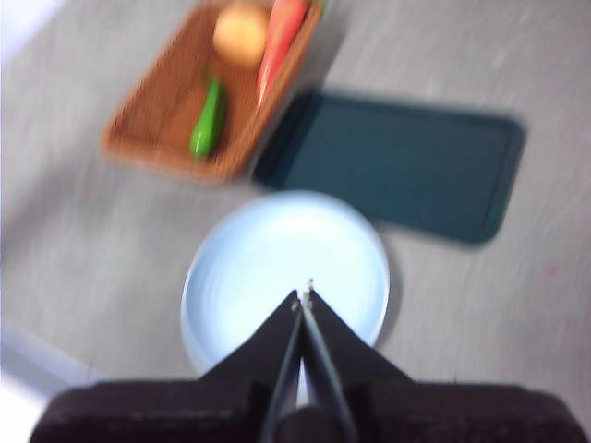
viewer distance to the plate at x=278, y=259 - 43.1 cm
sensor-to-spot at x=253, y=81 distance - 56.0 cm
